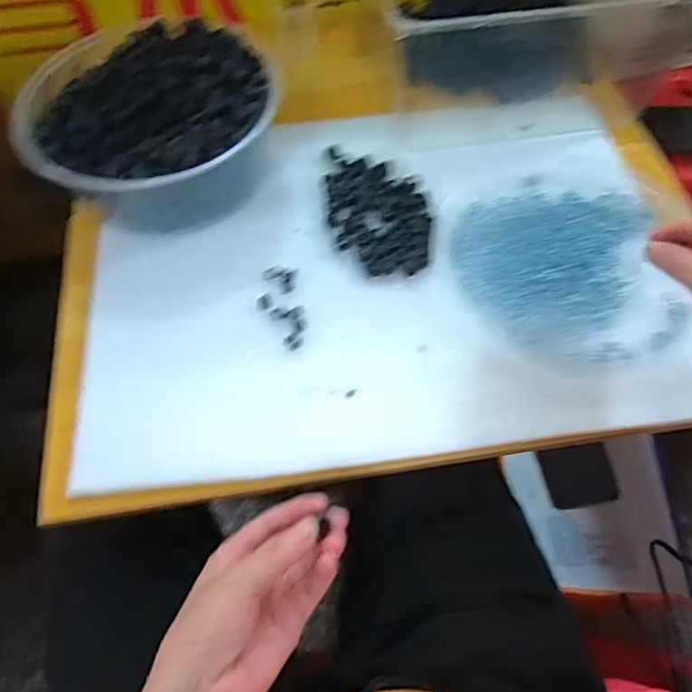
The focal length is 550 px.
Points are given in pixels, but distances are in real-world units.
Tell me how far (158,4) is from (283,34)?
0.170 meters

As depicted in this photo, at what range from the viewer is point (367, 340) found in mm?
494

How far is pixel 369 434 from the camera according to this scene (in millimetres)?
454

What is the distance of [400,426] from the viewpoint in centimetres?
45.9

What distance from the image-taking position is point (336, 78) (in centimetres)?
70.7

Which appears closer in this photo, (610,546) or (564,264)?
(564,264)

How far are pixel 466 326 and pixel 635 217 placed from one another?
0.210m

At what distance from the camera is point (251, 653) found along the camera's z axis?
13.32 inches

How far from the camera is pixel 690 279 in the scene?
1.319 feet

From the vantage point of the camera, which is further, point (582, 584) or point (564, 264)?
point (582, 584)

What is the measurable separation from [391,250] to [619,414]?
23.9 centimetres

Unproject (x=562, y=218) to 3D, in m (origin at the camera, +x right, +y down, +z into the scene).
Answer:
(0.211, -0.125, 0.548)

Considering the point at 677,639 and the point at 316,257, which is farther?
the point at 677,639

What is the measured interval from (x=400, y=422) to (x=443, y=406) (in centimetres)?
3.9

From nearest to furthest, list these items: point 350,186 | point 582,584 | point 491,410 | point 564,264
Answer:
point 491,410 < point 564,264 < point 350,186 < point 582,584

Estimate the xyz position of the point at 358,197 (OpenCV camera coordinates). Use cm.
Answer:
(1.2, -15.2, 56.3)

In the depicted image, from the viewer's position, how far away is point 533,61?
672mm

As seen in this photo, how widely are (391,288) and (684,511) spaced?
786 mm

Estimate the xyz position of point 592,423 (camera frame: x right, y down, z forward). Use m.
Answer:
(0.198, 0.062, 0.458)

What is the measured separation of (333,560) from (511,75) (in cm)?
60.1

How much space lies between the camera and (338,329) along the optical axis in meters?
0.498

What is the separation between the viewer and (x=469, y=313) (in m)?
0.499

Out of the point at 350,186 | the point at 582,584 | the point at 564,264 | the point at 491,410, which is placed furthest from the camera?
the point at 582,584
